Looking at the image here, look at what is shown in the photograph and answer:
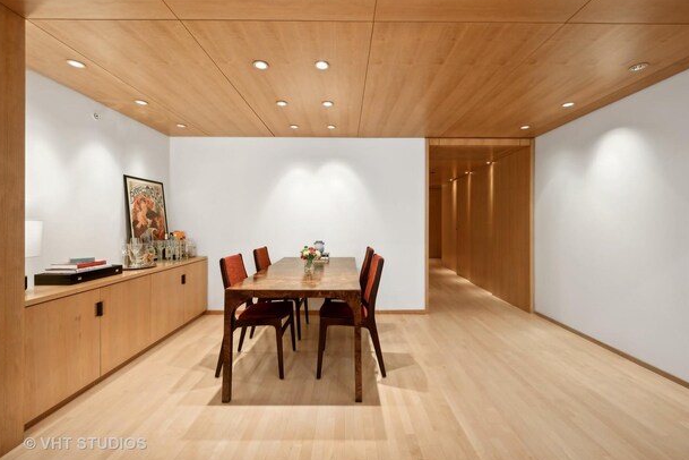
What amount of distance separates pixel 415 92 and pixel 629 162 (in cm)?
214

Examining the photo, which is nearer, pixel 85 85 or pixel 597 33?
pixel 597 33

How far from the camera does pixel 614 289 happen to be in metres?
3.11

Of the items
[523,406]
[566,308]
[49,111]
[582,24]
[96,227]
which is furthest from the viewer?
[566,308]

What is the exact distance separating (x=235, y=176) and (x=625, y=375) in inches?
188

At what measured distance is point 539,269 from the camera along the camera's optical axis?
14.3 feet

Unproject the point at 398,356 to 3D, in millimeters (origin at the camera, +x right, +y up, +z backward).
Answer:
(526, -1217, -3052)

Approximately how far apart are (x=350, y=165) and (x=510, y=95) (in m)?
2.20

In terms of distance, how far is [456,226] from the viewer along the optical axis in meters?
7.80

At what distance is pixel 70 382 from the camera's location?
2.28 m

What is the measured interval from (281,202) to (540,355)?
357 centimetres

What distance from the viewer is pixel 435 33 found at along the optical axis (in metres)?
1.95

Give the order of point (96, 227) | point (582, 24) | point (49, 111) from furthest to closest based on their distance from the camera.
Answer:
point (96, 227)
point (49, 111)
point (582, 24)

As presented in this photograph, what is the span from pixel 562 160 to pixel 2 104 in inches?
198

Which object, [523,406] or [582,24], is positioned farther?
[523,406]

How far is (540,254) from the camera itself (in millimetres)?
4330

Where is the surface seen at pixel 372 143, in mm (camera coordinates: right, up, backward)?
(408, 1247, -4506)

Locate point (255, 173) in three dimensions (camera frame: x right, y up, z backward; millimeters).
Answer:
(-1275, 804, -4499)

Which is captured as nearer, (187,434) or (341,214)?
(187,434)

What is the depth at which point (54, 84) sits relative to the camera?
2685 millimetres

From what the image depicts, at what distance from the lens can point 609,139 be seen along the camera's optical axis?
124 inches

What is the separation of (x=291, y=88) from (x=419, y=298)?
126 inches

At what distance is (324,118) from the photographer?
3.63m
